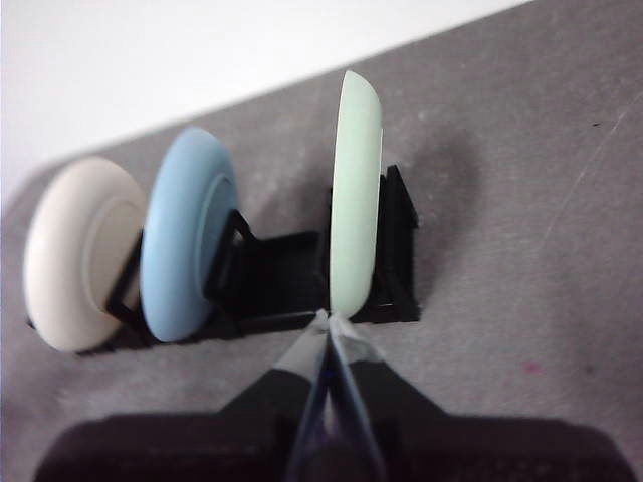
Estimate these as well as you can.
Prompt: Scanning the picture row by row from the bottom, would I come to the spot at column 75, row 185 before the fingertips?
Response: No.

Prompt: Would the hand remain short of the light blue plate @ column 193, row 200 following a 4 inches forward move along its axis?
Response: Yes.

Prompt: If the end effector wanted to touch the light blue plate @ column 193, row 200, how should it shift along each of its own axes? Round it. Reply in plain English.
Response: The fingertips will meet the light blue plate @ column 193, row 200 after a gripper-frame move of 11 centimetres left, 3 centimetres down and 23 centimetres forward.

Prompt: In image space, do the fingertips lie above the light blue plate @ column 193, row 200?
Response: No.

